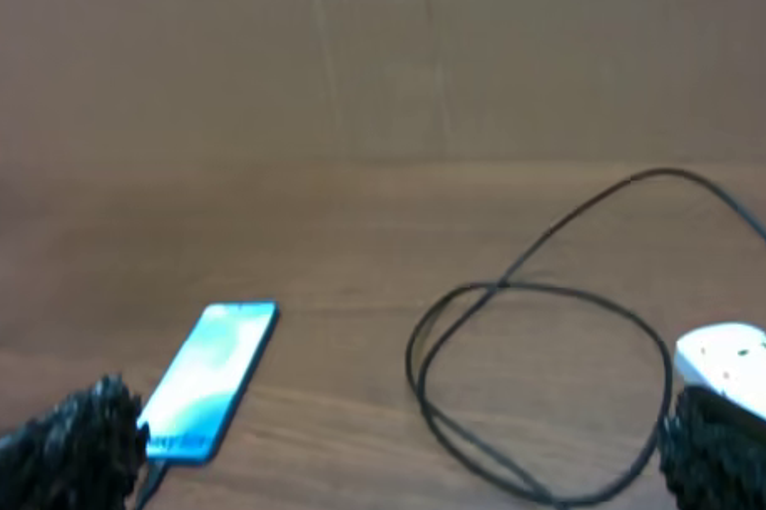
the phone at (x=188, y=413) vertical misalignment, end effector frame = 23.6 centimetres down.
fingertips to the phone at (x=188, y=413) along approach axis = 23.4 centimetres.
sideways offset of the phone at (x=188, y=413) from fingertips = 17.0 centimetres to the left.
